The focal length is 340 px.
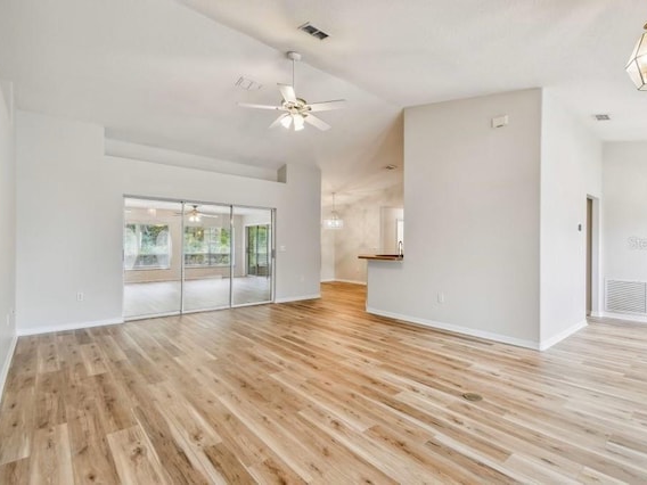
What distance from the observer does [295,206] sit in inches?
304

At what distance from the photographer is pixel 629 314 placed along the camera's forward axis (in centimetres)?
576

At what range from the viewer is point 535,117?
418cm

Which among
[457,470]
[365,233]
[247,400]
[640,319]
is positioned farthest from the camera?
[365,233]

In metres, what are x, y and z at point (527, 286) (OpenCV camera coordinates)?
(2.56, 0.55, 4.22)

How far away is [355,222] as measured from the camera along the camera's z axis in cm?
1114

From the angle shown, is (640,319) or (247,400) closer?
(247,400)

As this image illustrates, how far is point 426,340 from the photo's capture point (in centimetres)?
447

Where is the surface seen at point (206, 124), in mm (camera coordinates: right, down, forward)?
(-1905, -1928, 5641)

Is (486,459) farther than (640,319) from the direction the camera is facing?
No

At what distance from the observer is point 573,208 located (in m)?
4.89

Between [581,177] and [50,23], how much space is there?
6.94m

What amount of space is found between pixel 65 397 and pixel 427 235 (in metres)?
4.64

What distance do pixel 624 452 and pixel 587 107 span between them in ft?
14.3

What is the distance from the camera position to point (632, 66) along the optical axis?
2.20 meters

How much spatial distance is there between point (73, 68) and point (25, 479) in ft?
13.7

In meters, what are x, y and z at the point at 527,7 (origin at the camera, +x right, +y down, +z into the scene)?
(1.69, -1.94, 2.78)

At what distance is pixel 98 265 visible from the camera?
5.32 metres

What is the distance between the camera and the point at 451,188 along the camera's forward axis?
16.3 feet

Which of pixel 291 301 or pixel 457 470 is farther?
pixel 291 301

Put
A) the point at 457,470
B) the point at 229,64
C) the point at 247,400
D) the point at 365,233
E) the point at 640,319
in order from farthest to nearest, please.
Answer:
the point at 365,233
the point at 640,319
the point at 229,64
the point at 247,400
the point at 457,470

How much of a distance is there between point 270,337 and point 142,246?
158 inches

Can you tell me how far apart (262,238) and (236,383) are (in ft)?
15.6
